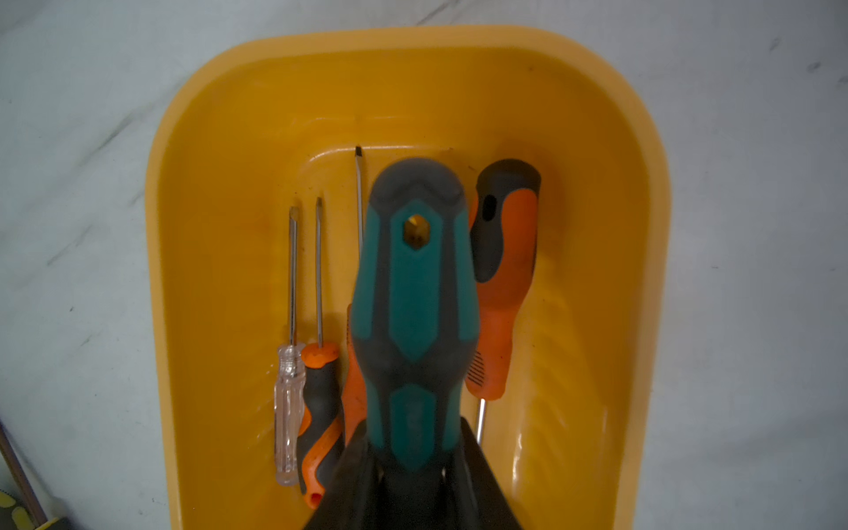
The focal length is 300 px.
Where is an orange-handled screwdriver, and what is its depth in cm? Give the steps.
Location: (510, 179)
Edges: (493, 399), (508, 159)
Span in the image = sqrt((508 - 493)^2 + (399 - 159)^2) = 240 px
Physical span ≈ 9.9 cm
Distance = focal length * physical span / span in the image = 300 * 9.9 / 240 = 12.4 cm
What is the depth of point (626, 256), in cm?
8.8
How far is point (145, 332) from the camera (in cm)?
18.4
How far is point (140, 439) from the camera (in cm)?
19.3
